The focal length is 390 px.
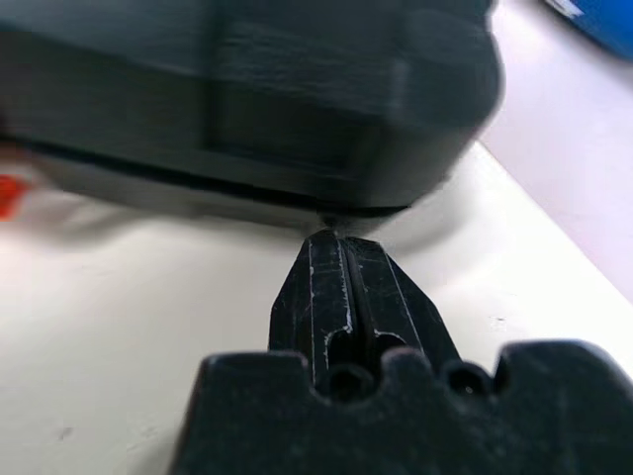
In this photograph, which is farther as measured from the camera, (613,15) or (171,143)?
(613,15)

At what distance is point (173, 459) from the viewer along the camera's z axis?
0.047m

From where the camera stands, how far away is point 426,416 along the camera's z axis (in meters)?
0.053

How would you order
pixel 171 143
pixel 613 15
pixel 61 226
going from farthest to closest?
pixel 613 15 > pixel 61 226 > pixel 171 143

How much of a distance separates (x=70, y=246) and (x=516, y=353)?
4.49 inches

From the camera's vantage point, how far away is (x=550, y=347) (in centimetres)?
6.1

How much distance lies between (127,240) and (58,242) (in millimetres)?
18

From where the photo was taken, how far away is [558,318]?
0.127m

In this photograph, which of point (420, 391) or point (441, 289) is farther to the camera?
point (441, 289)

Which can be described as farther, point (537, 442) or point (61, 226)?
point (61, 226)

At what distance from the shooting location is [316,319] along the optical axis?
0.215ft

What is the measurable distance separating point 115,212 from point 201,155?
0.046 meters

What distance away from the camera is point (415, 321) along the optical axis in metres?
0.067

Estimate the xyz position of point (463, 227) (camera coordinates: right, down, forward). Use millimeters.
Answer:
(53, -3, 137)

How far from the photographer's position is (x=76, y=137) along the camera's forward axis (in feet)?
0.281

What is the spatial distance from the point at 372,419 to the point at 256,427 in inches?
0.61

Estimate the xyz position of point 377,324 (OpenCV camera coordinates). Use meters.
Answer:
(0.011, 0.015, 0.065)

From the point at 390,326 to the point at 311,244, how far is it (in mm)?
33

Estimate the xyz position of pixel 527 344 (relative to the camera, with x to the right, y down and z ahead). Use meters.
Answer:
(0.034, 0.018, 0.062)

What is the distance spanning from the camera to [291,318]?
6.8cm

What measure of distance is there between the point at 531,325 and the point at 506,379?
7.7 centimetres

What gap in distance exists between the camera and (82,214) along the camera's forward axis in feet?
0.379

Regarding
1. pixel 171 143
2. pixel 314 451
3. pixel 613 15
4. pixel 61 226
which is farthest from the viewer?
pixel 613 15
